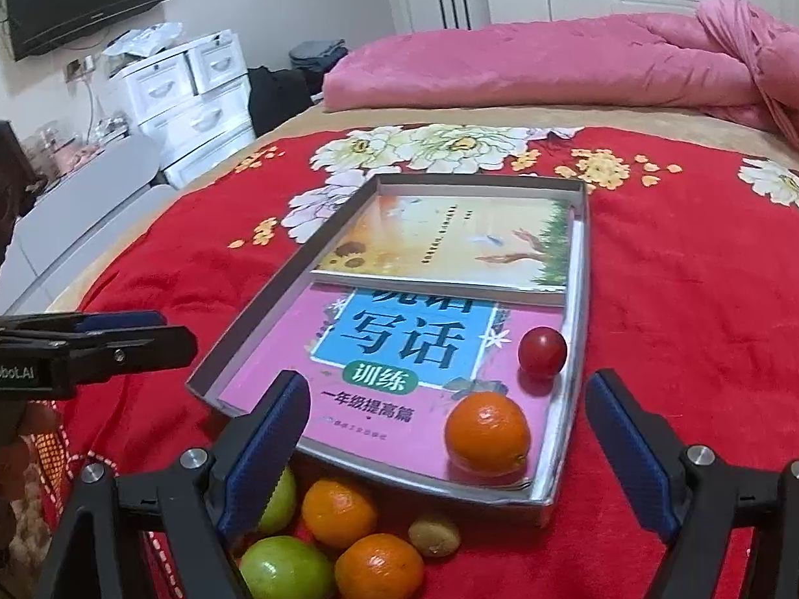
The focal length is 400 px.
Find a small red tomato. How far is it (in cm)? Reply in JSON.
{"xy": [542, 348], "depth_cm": 21.4}
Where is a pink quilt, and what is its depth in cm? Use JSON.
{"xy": [755, 73], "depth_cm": 45.1}
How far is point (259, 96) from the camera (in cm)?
143.3
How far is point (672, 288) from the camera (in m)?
0.257
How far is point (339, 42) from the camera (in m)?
2.041
